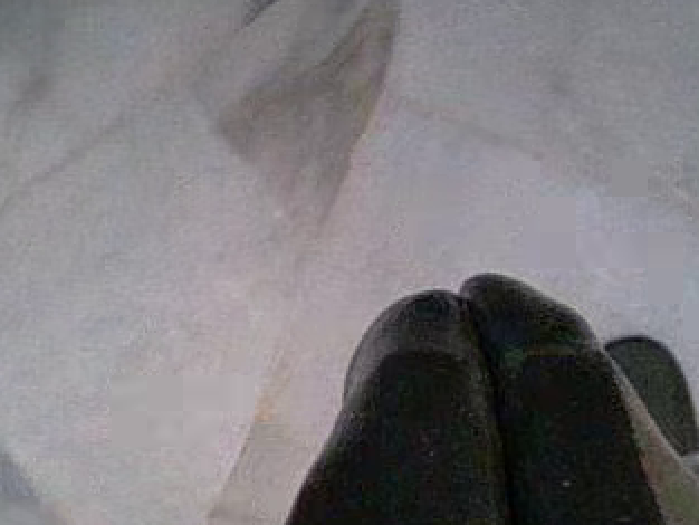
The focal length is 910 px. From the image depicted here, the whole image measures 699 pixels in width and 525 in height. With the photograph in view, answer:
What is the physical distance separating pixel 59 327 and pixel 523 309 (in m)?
0.69

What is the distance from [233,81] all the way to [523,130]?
8.93 inches

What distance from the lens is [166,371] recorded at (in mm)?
699

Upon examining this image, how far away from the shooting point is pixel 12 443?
0.73 meters

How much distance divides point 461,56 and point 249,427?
31.3 centimetres

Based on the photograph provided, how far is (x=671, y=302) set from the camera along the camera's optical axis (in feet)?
2.00

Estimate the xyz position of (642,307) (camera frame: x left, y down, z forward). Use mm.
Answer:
(-199, 30, 613)

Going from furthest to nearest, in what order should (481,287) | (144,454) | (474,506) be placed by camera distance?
(144,454)
(481,287)
(474,506)

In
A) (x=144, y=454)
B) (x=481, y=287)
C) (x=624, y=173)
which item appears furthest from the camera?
(x=144, y=454)

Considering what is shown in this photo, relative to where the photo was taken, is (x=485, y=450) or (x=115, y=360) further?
(x=115, y=360)

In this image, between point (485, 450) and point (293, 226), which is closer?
point (485, 450)

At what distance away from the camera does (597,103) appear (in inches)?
24.71

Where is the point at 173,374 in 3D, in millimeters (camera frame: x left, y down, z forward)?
(134, 85, 698)

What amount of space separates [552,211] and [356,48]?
19.0 cm

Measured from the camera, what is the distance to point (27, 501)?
723 millimetres

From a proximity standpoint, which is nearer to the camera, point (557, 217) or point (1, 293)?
point (557, 217)

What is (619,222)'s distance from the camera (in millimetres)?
619

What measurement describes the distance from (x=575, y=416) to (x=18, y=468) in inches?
28.81

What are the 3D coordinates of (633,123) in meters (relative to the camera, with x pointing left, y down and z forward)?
(-0.196, -0.096, 0.621)

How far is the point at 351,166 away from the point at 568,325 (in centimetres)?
59.6

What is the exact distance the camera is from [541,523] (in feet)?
0.20

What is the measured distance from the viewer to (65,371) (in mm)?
722

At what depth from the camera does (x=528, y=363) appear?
0.07 metres
